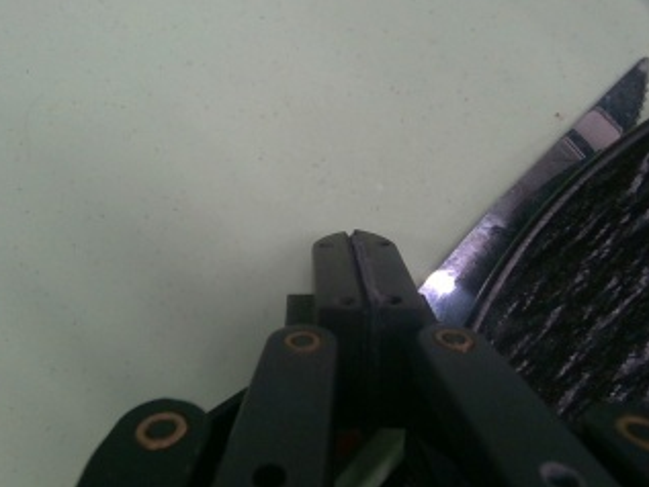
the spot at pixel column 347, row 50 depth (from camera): 0.123m.
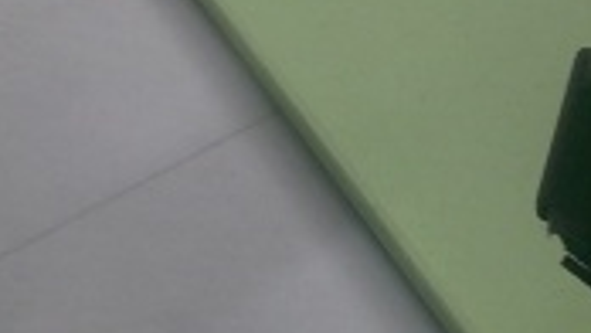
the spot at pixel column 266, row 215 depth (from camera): 0.201m.
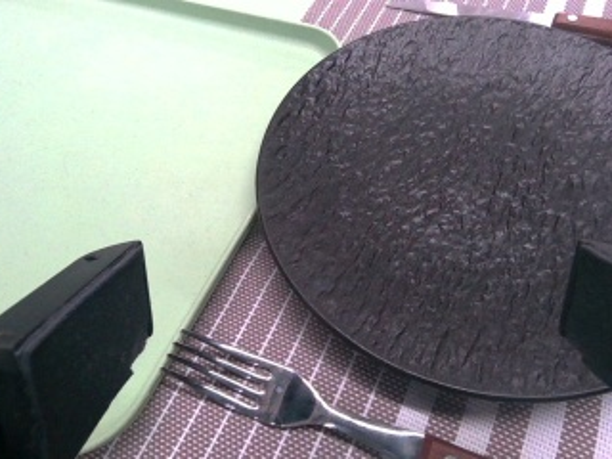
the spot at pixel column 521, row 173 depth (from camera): 0.198m.
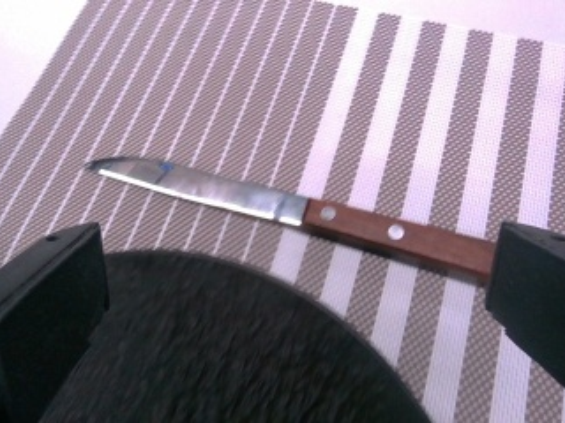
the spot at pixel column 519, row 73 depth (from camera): 0.186m.
